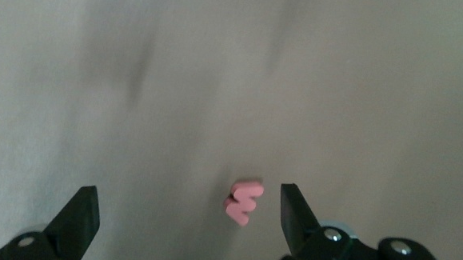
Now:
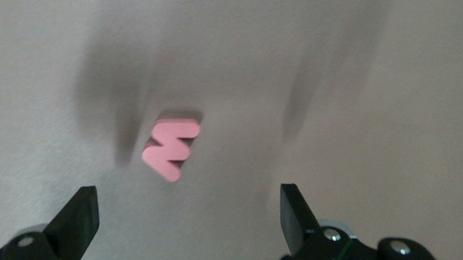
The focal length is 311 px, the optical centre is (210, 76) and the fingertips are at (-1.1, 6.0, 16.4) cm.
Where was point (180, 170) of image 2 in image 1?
[248, 217]
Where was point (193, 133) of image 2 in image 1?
[259, 193]
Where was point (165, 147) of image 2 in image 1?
[241, 203]
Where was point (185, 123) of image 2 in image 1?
[254, 187]
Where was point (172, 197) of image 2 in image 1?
[240, 235]
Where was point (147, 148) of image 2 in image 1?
[230, 204]
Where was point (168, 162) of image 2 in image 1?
[241, 212]
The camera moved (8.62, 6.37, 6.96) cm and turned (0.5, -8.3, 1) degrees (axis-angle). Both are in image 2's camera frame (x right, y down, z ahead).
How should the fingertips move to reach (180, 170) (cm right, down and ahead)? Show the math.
Same point in image 1: (248, 217)
Lens distortion: small
With the camera's turn undone = (248, 217) rotated by (-0.5, 8.3, -1) degrees = (298, 223)
Shift in x = 298 − 180 = 118 px
Pixels from centre = 298 − 210 = 88 px
Depth = (focal length × move right − pixels from centre × move ahead) / shift = (311 × 8.62 − 88 × 6.96) / 118 = (2680.82 − 612.48) / 118 = 2068.34 / 118 = 17.5 cm
Right of the camera = (x − centre x) × depth / focal length = (180 − 210) × 17.5 / 311 = -1.7 cm
Down from the camera = (y − centre y) × depth / focal length = (170 − 76) × 17.5 / 311 = 5.3 cm
From the fingertips = (right, down, depth) − fingertips = (-1.7, 5.3, 17.5) − (-1.1, 6.0, 16.4) = (-0.6, -0.7, 1.1) cm
Between the fingers? maybe
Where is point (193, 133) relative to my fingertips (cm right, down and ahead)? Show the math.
Same point in image 1: (259, 193)
Lens distortion: small
With the camera's turn undone = (259, 193) rotated by (-0.5, 8.3, -1) degrees = (309, 199)
Shift in x = 309 − 193 = 116 px
Pixels from centre = 309 − 210 = 99 px
Depth = (focal length × move right − pixels from centre × move ahead) / shift = (311 × 8.62 − 99 × 6.96) / 116 = (2680.82 − 689.04) / 116 = 1991.78 / 116 = 17.2 cm
Right of the camera = (x − centre x) × depth / focal length = (193 − 210) × 17.2 / 311 = -0.9 cm
Down from the camera = (y − centre y) × depth / focal length = (133 − 76) × 17.2 / 311 = 3.2 cm
From the fingertips = (right, down, depth) − fingertips = (-0.9, 3.2, 17.2) − (-1.1, 6.0, 16.4) = (0.2, -2.8, 0.8) cm
Between the fingers? no
